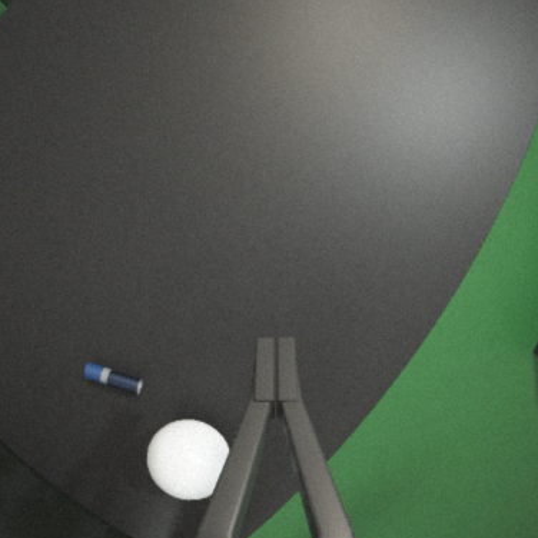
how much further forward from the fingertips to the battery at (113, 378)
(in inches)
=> 2.1 in.
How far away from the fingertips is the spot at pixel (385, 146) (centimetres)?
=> 20.6 cm.
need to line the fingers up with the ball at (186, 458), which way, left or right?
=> Left.
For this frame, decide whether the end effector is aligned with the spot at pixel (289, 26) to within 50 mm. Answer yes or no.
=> No.
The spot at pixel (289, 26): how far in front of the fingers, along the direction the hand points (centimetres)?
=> 24.9 cm.
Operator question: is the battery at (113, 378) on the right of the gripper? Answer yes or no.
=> No.
